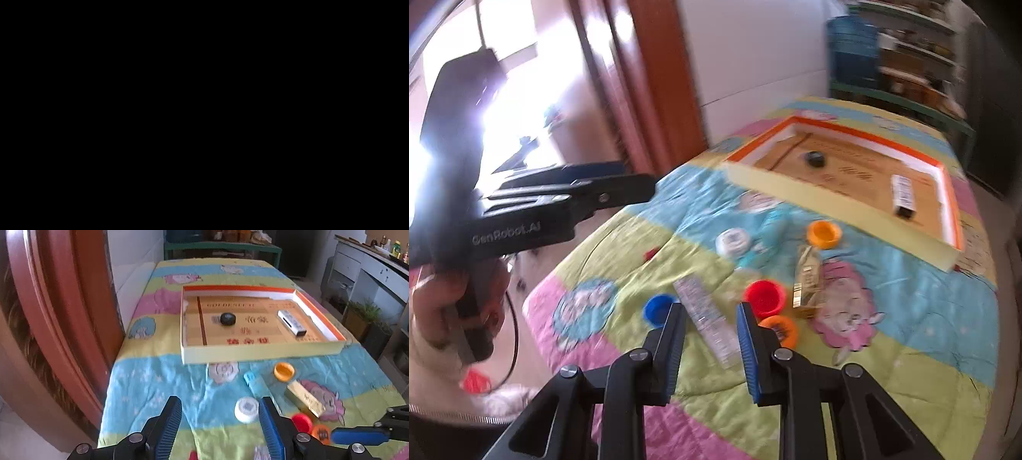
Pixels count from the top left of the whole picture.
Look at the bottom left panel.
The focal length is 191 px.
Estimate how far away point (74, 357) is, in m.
0.234
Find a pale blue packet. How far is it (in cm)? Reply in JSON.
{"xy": [255, 383], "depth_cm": 24.9}
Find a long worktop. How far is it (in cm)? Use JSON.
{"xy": [151, 383], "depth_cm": 24.6}
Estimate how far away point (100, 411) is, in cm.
32.7
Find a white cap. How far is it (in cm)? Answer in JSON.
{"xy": [246, 409], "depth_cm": 21.4}
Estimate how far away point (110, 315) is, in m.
0.268
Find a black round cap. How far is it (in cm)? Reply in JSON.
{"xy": [227, 318], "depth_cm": 35.4}
